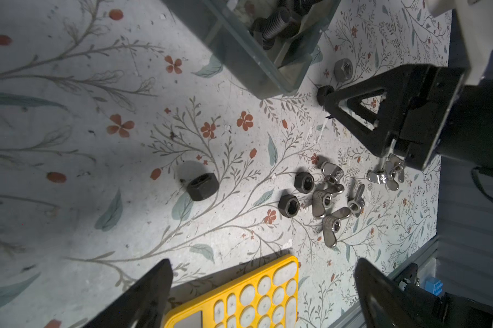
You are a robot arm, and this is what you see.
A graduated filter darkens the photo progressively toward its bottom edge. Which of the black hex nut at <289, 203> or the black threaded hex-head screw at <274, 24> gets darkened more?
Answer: the black hex nut
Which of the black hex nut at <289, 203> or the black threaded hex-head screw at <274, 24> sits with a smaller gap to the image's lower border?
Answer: the black hex nut
